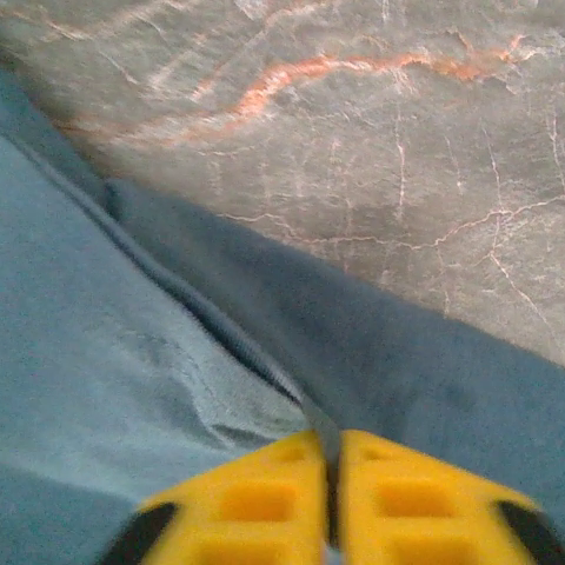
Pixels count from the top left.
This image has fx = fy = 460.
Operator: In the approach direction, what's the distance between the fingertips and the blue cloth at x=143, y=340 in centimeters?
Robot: Approximately 4.6 centimetres.
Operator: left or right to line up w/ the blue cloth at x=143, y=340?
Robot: Left.
